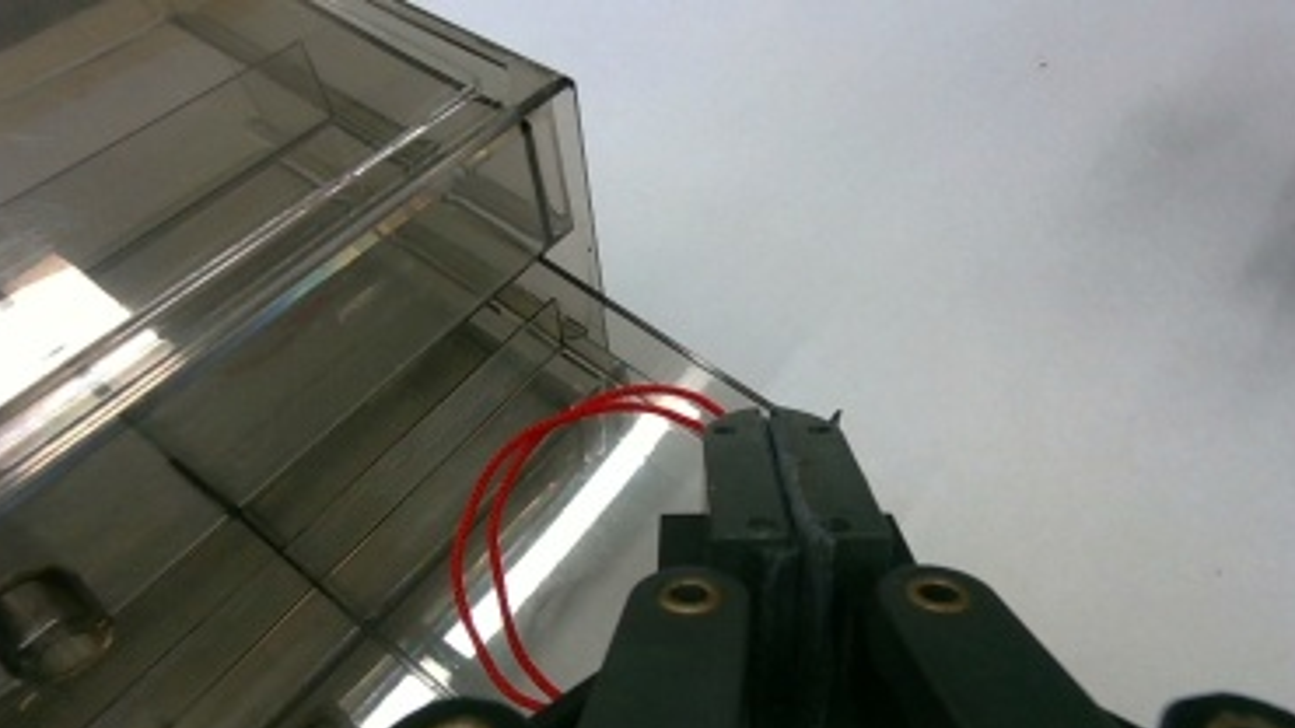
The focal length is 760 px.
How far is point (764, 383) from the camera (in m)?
0.232
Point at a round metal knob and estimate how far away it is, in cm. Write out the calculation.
Pixel: (33, 624)
Endpoints: (11, 582), (78, 672)
Apparent size = √((78 − 11)² + (672 − 582)²) = 112 px
True size ≈ 1.4 cm
Depth = focal length × true size / apparent size = 760 × 1.4 / 112 = 9.5 cm
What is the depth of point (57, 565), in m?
0.097
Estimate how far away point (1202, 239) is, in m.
0.263
